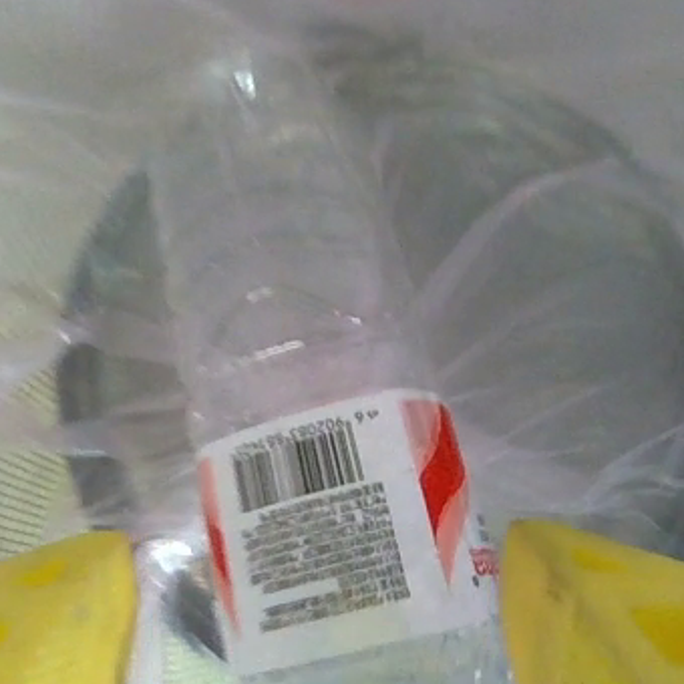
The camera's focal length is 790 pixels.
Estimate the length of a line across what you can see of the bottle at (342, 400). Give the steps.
Actual span ~ 5.7 cm
Endpoints: (190, 426), (430, 386)
Span in the image = sqrt((430 - 190)**2 + (426 - 386)**2) = 243 px
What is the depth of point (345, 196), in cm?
21.0
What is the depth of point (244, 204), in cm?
20.5
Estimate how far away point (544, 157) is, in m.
0.251
